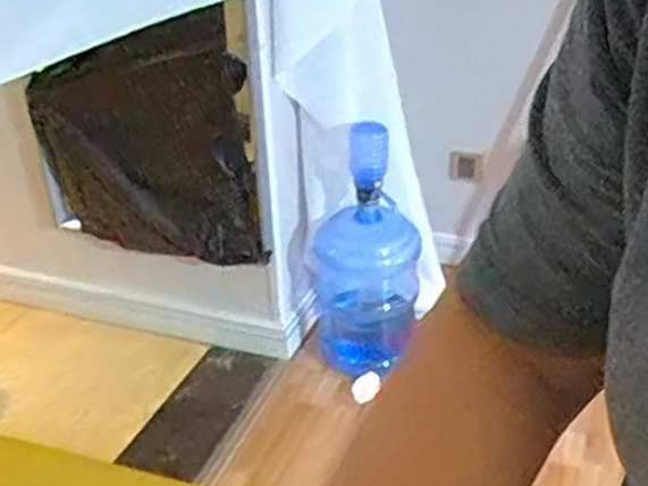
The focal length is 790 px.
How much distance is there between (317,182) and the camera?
6.094 feet

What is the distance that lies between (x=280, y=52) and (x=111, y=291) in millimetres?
841

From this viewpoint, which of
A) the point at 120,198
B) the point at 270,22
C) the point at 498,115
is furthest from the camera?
the point at 498,115

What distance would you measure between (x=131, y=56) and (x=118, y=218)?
24.62 inches

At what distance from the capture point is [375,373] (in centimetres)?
187.2

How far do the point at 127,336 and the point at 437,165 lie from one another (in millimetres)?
916

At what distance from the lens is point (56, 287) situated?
6.988ft

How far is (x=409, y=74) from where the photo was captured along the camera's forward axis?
76.17 inches

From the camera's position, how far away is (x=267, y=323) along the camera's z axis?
6.516 feet

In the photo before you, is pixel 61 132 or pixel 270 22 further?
pixel 61 132

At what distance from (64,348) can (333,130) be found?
0.890 meters

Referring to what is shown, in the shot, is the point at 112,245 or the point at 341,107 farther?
the point at 112,245

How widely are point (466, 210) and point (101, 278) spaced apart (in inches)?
38.91

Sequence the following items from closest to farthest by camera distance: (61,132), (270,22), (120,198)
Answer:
(270,22), (61,132), (120,198)

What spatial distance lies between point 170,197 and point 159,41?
0.395 m

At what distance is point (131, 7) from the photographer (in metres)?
1.117

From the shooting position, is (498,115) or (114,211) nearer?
(114,211)

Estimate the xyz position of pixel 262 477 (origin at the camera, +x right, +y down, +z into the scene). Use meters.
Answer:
(-0.124, 0.480, 1.633)

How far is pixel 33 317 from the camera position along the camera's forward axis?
7.065 feet

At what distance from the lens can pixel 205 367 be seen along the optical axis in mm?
1990

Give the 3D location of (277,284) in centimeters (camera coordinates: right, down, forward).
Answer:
(-11.2, 10.1, 193.5)

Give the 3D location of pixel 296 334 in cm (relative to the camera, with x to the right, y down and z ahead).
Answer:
(-6.7, 22.8, 198.5)

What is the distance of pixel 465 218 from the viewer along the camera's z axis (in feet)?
7.177
